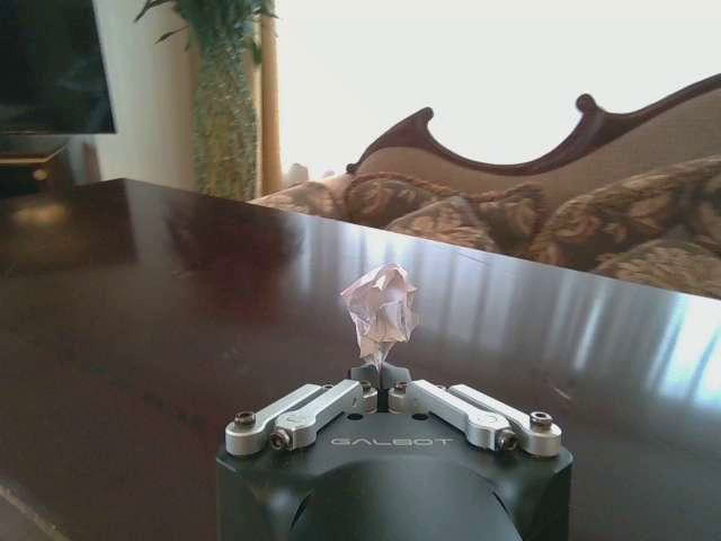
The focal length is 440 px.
How far is pixel (19, 176) from where the picture was taken in cm? Answer in JSON.
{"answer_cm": 191.2}
Say the depth of pixel (617, 499). Report lengths in cm. Answer in JSON.
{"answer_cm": 21.9}
Please tell me the depth of pixel (17, 352) as seen from the camera. Report lengths in cm. Answer in JSON.
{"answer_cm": 30.4}
Let me know the depth of pixel (203, 77). Report lengths in cm. Answer in JSON.
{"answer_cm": 190.5}
the camera and pixel (28, 72) less than 88 centimeters apart? Answer in JSON.
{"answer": false}
I'm checking: pixel (519, 346) further than 44 centimeters from the camera? Answer in JSON.
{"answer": false}
the depth at pixel (647, 276) in cm? Answer in JSON.
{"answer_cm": 111.8}
